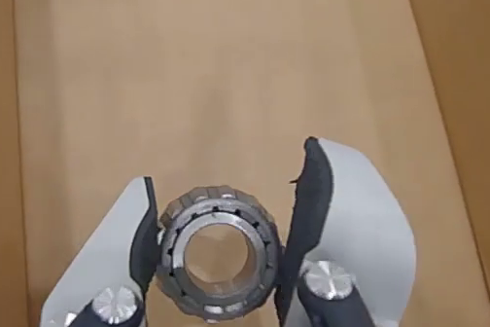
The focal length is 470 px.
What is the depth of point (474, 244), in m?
0.203
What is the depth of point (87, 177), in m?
0.207
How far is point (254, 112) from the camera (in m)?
0.215
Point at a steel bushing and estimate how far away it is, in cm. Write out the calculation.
Location: (239, 293)
Edge pixels: (215, 321), (223, 186)
Size in pixels = √((223 − 215)² + (321 − 186)²) = 135 px
Actual size ≈ 3.5 cm
Depth = focal length × actual size ÷ size in pixels = 470 × 3.5 ÷ 135 = 12.2 cm
